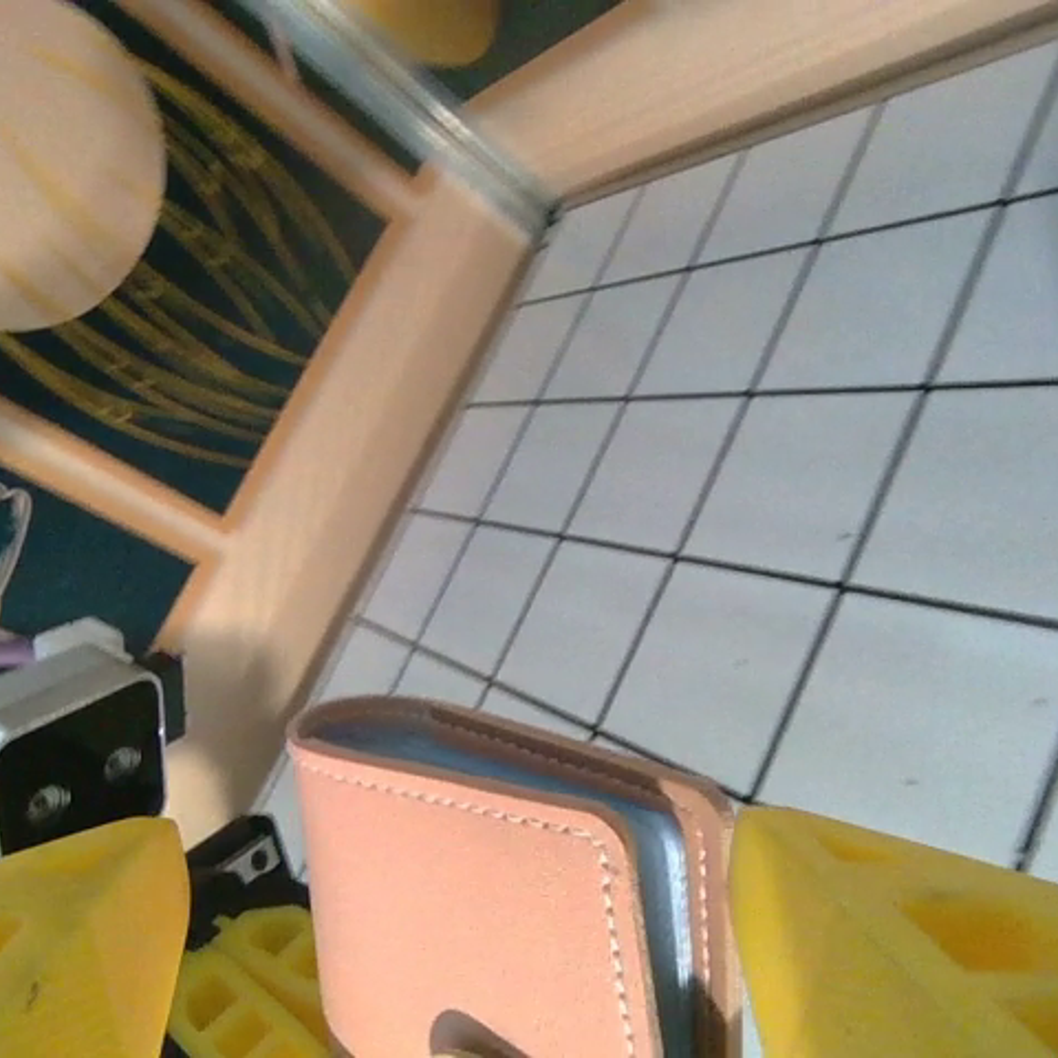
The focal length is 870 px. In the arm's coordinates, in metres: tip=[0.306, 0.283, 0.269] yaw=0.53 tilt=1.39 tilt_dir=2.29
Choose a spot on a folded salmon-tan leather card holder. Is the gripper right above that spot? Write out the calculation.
Folded salmon-tan leather card holder: pixel (479, 924)
Where the gripper would land: (600, 925)
Offset right in the picture ≈ -0.020 m
Offset up in the picture ≈ 0.007 m
Picture right, in the arm's axes = (cos(yaw), sin(yaw)) = (cos(0.53), sin(0.53)) = (0.863, 0.506)
Picture up, in the arm's axes = (-sin(yaw), cos(yaw)) = (-0.506, 0.863)
Move = offset right × picture right + offset up × picture up = -0.020 × (0.863, 0.506) + 0.007 × (-0.506, 0.863) = (-0.021, -0.004) m
Goal = tip + move = (0.306, 0.283) + (-0.021, -0.004) = (0.285, 0.279) m
Distance to move = √((-0.021)² + (-0.004)²) = 0.021 m
Lined up (within 0.02 m)? 0.021 ≥ 0.02, so no
